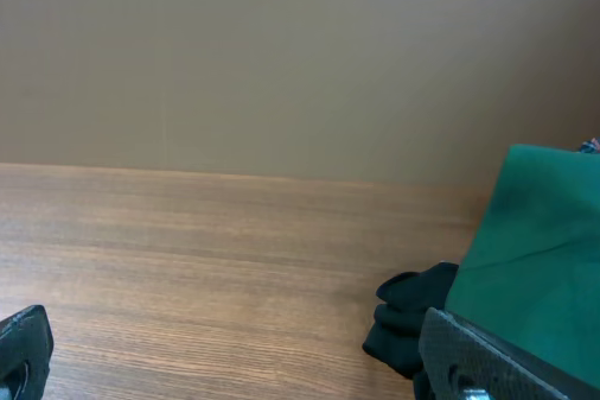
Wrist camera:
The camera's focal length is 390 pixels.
1. Say whether the black garment near (409, 317) is left of the gripper. (yes/no)
no
2. Say whether the dark green garment near (550, 258) is left of the gripper. (yes/no)
no
3. Estimate depth: the dark green garment near (550, 258). [centimetres]
20.0
4. What's the approach-axis offset to the black garment near (409, 317) from the fingertips (centimetres)?
15.5
